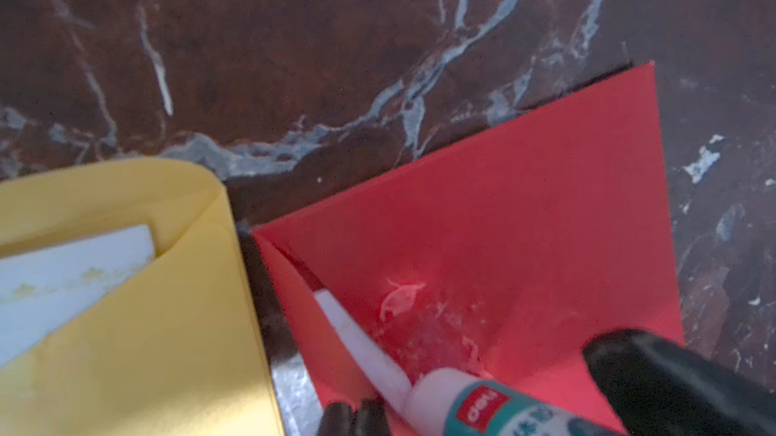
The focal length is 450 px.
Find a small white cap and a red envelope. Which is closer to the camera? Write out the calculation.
Small white cap: at (430, 401), depth ~ 9.4 cm
Red envelope: at (501, 251), depth ~ 11.9 cm
Depths: 9.4 < 11.9
Answer: small white cap
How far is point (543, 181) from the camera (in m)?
0.119
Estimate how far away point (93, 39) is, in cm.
8.8
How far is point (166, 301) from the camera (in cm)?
9.7
